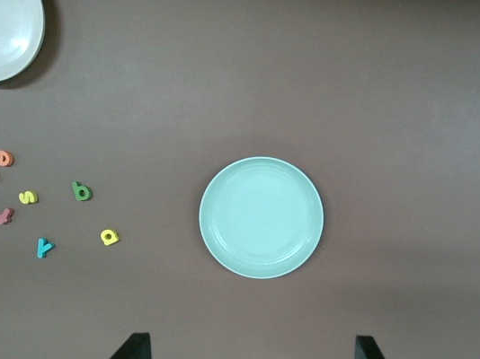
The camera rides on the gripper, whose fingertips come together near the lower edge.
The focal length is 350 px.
How far ahead of the fingertips is the blue plate at (262, 206), measured along the gripper's pointing direction? Reply in plain English.
16.5 inches from the fingertips.

